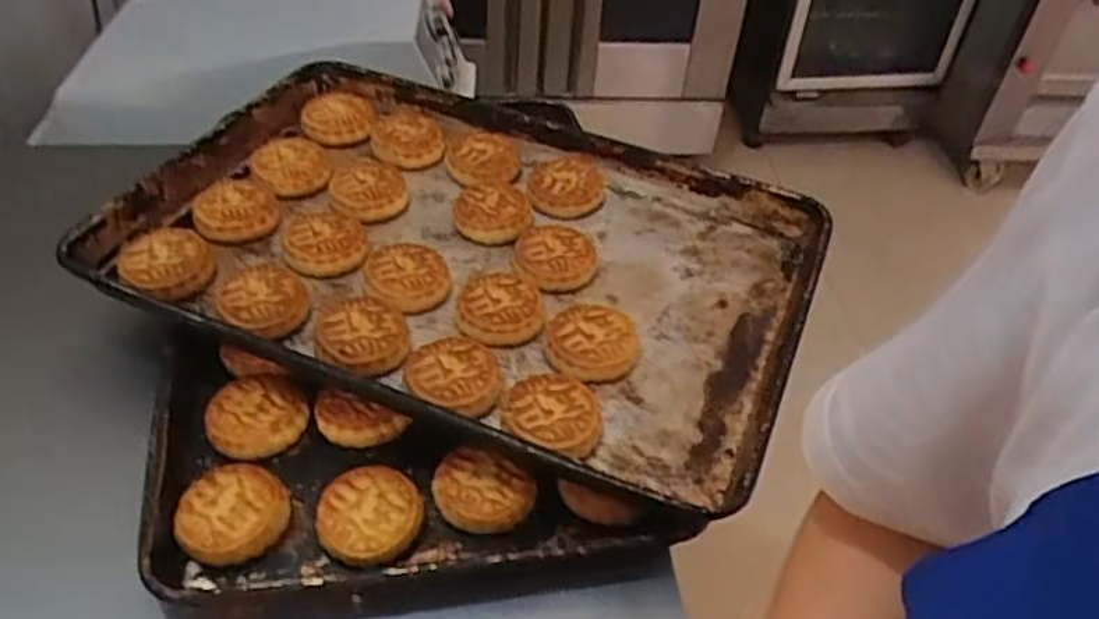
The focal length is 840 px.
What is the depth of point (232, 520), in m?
0.605
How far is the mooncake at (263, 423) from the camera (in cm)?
68.0
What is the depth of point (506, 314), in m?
0.712
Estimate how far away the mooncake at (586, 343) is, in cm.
70.4
